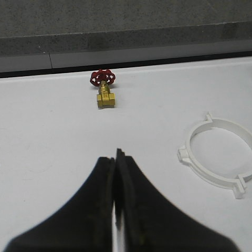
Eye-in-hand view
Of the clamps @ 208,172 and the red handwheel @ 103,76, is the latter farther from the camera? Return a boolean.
true
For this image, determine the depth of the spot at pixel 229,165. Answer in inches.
approx. 17in
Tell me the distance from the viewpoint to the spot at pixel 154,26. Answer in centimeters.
approx. 52cm
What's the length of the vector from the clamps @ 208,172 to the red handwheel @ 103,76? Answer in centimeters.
approx. 27cm
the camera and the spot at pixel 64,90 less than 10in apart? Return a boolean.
false
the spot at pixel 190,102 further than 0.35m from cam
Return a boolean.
true
